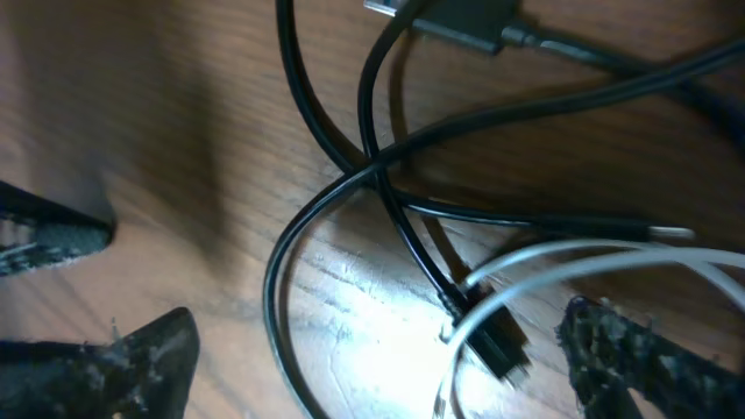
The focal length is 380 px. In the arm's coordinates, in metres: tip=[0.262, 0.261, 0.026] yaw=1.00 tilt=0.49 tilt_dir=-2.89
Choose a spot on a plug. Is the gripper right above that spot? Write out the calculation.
Plug: at (469, 22)
Going straight down, the gripper lands at: (406, 302)
Error right in the picture ≈ 0.020 m
Error up in the picture ≈ 0.084 m
Picture right, in the arm's axes = (cos(yaw), sin(yaw)) = (cos(1.00), sin(1.00)) = (0.540, 0.841)
Picture up, in the arm's axes = (-sin(yaw), cos(yaw)) = (-0.841, 0.540)
Move = error right × picture right + error up × picture up = 0.020 × (0.540, 0.841) + 0.084 × (-0.841, 0.540) = (-0.060, 0.062) m
New position = tip + move = (0.262, 0.261) + (-0.060, 0.062) = (0.202, 0.323) m
Length of the move = √((-0.060)² + 0.062²) = 0.086 m
Lined up (within 0.02 m)? 0.086 ≥ 0.02, so no
